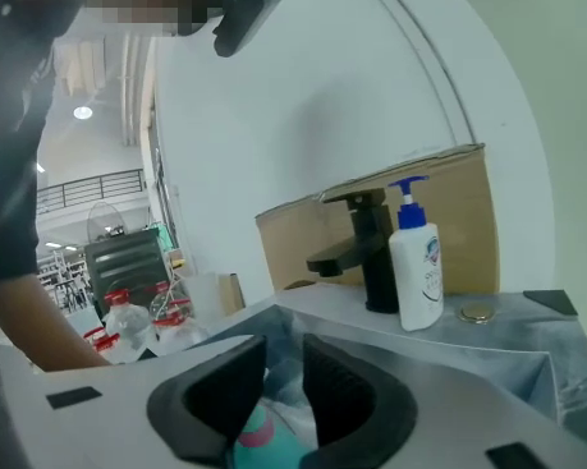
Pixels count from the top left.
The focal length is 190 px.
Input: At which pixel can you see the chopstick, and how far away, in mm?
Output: Not found
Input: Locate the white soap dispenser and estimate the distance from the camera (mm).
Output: (x=413, y=260), 176 millimeters
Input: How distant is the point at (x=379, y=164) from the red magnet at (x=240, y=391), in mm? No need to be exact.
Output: Red magnet not found
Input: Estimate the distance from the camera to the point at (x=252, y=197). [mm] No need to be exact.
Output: 656
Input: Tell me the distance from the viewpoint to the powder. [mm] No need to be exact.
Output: No powder in this image
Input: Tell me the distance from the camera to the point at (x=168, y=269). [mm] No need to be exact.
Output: 1122
